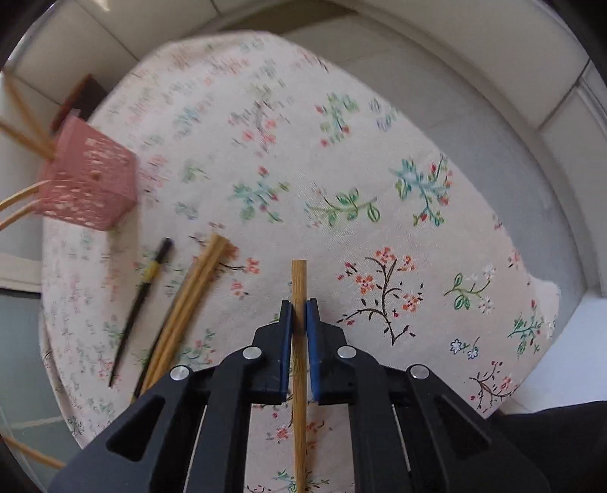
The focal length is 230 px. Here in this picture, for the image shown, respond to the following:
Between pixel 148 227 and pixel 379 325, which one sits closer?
pixel 379 325

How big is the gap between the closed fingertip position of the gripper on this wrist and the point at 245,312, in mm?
40

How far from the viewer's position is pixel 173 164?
18.3 cm

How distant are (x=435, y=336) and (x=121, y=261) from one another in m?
0.269

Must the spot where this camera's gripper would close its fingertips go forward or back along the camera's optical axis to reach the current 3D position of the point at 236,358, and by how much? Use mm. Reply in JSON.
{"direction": "back", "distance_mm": 54}

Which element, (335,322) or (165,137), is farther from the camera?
(165,137)

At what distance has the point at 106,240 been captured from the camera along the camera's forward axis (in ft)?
0.638

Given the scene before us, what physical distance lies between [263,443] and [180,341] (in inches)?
3.93

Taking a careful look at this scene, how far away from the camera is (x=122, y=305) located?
17.4 cm

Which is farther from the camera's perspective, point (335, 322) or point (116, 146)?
point (116, 146)

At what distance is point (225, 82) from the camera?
0.624 ft

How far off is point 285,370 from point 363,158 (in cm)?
13.4

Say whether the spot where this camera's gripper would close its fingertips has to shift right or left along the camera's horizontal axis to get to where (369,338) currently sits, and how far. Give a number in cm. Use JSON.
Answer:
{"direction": "right", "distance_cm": 4.0}

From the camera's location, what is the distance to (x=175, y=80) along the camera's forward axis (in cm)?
21.8

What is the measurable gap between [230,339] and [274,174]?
4.59 inches

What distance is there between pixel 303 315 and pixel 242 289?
50mm

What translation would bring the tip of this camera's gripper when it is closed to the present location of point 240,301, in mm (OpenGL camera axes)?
(-39, 4, -18)

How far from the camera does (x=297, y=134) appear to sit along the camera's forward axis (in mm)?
158

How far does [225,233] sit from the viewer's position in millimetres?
158

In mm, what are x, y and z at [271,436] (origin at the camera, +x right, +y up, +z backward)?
(-20, -131, -126)

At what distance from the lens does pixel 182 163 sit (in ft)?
0.592

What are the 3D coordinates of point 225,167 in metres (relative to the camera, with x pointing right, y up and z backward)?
(-0.057, 0.065, -0.167)

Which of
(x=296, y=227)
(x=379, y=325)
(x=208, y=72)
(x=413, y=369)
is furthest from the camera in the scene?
(x=208, y=72)

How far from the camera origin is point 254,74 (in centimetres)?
18.3

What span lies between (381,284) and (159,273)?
0.545ft

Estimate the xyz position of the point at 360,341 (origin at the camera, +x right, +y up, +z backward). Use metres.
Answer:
(0.036, -0.053, -0.127)

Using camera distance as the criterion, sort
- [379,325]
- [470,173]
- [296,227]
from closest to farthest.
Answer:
[379,325] < [296,227] < [470,173]
